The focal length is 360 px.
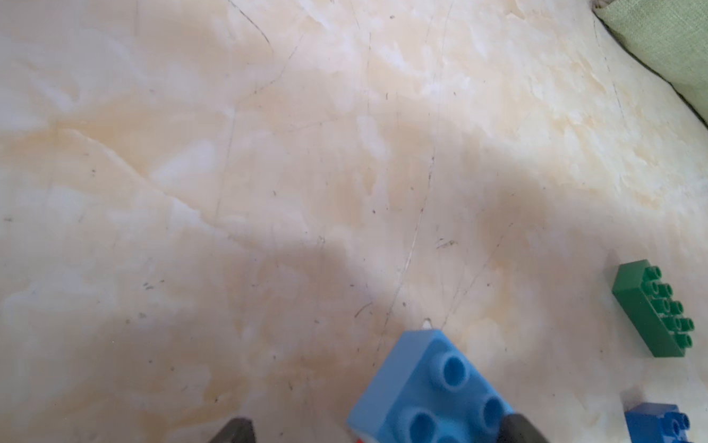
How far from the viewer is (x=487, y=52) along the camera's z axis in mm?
264

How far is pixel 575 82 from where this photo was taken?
325mm

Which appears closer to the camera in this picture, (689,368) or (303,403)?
(303,403)

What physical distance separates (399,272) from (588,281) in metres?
0.163

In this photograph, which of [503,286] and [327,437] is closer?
[327,437]

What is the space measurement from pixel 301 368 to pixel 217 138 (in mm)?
91

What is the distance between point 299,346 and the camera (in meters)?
0.138

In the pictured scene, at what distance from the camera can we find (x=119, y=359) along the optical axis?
0.112 meters

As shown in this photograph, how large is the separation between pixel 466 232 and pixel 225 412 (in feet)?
0.469

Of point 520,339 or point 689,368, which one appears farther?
point 689,368

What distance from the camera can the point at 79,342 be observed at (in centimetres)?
10.9

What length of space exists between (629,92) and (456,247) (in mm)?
346

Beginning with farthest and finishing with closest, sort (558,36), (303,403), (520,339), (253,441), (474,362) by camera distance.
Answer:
(558,36), (520,339), (474,362), (303,403), (253,441)

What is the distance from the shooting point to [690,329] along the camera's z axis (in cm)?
24.9

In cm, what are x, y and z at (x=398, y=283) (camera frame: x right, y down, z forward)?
(2.1, 2.8, 16.8)

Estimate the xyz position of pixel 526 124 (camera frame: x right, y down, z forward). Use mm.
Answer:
(129, -67, 263)

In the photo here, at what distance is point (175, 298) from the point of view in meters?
0.124

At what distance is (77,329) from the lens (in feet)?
0.359

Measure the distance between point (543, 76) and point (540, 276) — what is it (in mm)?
171

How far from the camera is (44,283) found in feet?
0.359

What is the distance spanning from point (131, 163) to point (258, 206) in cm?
4.5

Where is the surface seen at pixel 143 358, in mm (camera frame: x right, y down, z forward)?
(-66, 40, 115)

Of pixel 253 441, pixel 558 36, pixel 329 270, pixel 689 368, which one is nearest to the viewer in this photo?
pixel 253 441
